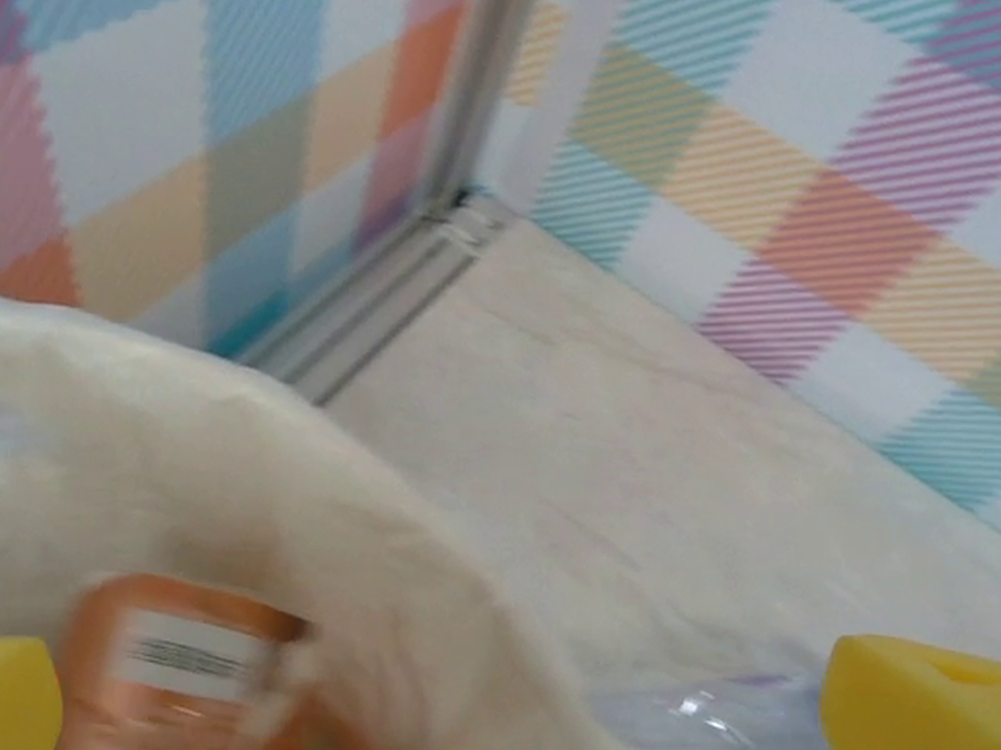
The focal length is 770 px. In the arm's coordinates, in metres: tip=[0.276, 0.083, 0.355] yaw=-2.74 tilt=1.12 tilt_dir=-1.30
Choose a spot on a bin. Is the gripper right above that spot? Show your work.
Bin: at (211, 425)
Spot straight below the gripper: below the image
Gap right in the image ≈ -0.036 m
Gap up in the image ≈ 0.066 m
Image right, in the arm's axes = (cos(yaw), sin(yaw)) = (cos(-2.74), sin(-2.74)) = (-0.920, -0.391)
Image up, in the arm's axes = (-sin(yaw), cos(yaw)) = (0.391, -0.920)
Move = gap right · image right + gap up · image up = -0.036 · (-0.920, -0.391) + 0.066 · (0.391, -0.920) = (0.059, -0.047) m
Goal = tip + move = (0.276, 0.083) + (0.059, -0.047) = (0.335, 0.036) m
Length of the move = √(0.059² + (-0.047)²) = 0.075 m
Lined up (within 0.02 m)? 0.075 ≥ 0.02, so no
